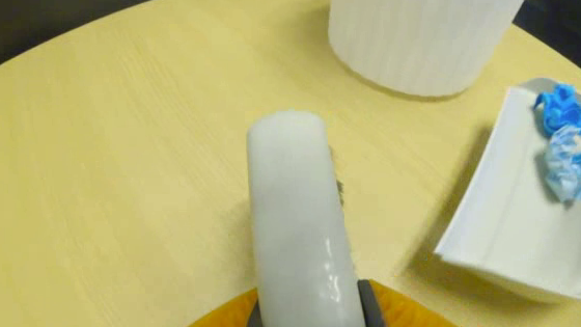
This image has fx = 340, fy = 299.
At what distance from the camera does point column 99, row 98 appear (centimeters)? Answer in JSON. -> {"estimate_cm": 27.2}
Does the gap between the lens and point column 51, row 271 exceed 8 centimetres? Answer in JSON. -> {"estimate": true}
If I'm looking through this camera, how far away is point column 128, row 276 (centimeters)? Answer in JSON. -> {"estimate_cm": 18.8}
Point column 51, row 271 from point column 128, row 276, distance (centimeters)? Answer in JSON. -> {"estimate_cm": 6.6}
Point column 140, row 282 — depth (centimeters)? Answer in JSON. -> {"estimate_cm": 18.6}
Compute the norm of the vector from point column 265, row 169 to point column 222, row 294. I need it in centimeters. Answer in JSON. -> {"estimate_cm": 10.6}
